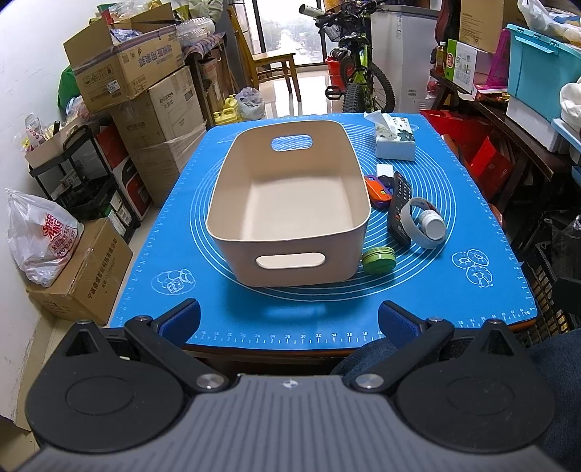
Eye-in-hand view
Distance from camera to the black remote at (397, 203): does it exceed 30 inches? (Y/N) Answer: N
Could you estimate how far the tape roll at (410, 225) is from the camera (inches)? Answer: 14.5 inches.
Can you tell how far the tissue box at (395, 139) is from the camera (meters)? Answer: It's 0.518 meters away.
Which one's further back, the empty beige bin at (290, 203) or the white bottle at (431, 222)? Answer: The empty beige bin sits farther back.
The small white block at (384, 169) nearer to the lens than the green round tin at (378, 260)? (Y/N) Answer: N
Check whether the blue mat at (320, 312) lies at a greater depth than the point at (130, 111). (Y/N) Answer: N
